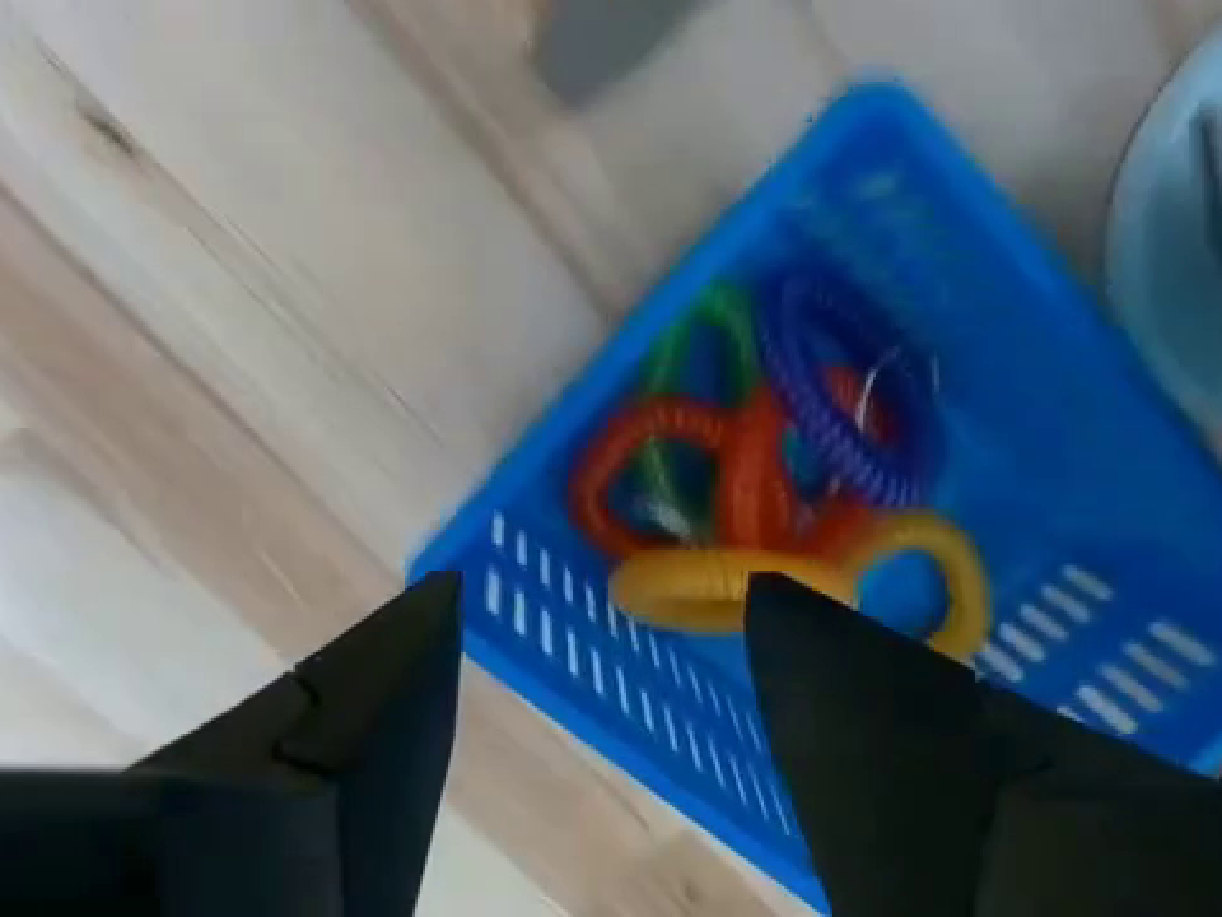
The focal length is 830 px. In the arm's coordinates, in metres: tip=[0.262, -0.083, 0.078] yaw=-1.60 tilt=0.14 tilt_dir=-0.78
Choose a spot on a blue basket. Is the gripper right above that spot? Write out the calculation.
Blue basket: at (1164, 635)
Spot straight below the gripper: (548, 453)
Gap right in the image ≈ 0.138 m
Gap up in the image ≈ -0.039 m
Image right, in the arm's axes = (cos(yaw), sin(yaw)) = (cos(-1.60), sin(-1.60)) = (-0.029, -1.000)
Image up, in the arm's axes = (-sin(yaw), cos(yaw)) = (1.000, -0.029)
Move = gap right × image right + gap up × image up = 0.138 × (-0.029, -1.000) + (-0.039) × (1.000, -0.029) = (-0.043, -0.137) m
Goal = tip + move = (0.262, -0.083) + (-0.043, -0.137) = (0.219, -0.220) m
Length of the move = √((-0.043)² + (-0.137)²) = 0.144 m
Lined up (within 0.02 m)? 0.144 ≥ 0.02, so no
